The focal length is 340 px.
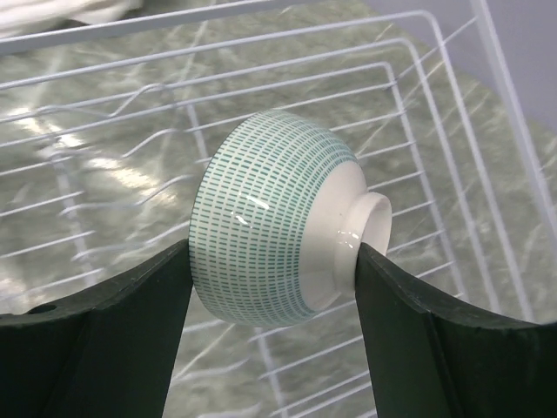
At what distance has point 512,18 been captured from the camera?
0.366 meters

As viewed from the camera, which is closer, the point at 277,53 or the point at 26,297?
the point at 26,297

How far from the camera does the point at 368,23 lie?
1.150 ft

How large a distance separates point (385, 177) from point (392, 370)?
0.266 meters

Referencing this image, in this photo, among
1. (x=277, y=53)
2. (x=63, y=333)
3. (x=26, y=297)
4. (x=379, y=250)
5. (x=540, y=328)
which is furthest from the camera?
(x=277, y=53)

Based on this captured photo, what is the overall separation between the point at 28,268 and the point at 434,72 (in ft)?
1.384

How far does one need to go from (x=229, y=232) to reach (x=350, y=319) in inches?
8.96

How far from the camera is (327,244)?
137mm

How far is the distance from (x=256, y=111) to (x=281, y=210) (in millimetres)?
210

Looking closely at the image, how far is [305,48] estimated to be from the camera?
1.096 feet

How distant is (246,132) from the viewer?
14.3cm

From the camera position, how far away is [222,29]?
319mm

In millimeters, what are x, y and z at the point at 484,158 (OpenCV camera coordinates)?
(214, -53, 365)

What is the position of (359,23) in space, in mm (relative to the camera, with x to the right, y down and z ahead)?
(71, -176, 325)

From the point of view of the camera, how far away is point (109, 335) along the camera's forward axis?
0.261ft

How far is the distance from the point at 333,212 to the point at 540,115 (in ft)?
1.232

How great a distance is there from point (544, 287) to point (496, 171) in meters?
0.137

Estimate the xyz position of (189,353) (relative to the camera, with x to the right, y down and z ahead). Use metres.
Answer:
(-0.081, 0.125, 0.289)

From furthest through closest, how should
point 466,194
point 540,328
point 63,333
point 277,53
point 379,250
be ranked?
point 466,194, point 277,53, point 379,250, point 63,333, point 540,328

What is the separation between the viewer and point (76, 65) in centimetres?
29.0

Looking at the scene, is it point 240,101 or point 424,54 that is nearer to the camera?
point 240,101

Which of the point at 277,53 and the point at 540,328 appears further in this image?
the point at 277,53

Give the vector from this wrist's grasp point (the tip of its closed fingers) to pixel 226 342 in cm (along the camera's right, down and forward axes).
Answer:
(-4.5, 9.9, 14.7)

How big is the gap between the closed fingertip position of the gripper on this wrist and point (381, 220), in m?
0.054

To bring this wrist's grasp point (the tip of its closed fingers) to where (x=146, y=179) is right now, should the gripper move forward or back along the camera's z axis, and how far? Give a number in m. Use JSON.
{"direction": "forward", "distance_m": 0.145}

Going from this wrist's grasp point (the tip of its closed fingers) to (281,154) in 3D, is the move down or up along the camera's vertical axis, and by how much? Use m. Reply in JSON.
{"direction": "up", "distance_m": 0.040}

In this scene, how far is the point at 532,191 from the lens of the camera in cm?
37.4
